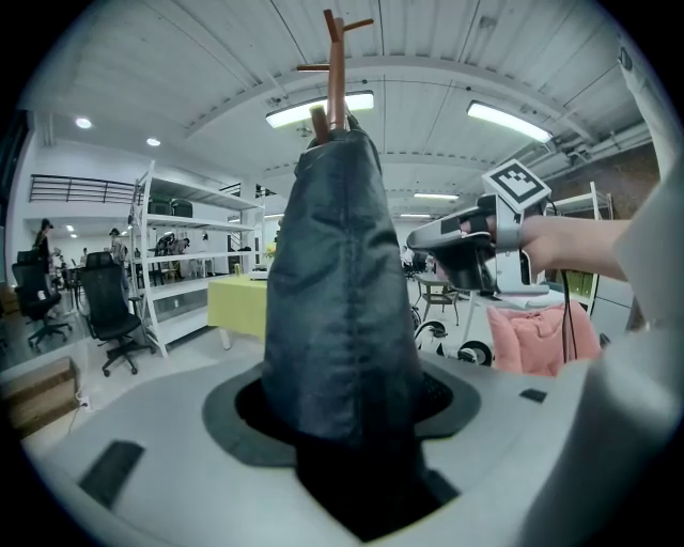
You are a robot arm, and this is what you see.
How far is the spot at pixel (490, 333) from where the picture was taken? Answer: Roughly 160 cm.
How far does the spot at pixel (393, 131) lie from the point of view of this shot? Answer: Roughly 191 cm.
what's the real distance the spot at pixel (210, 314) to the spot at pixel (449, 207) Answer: About 594 cm, straight-line.
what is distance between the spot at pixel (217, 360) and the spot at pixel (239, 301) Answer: I'd say 72 cm.
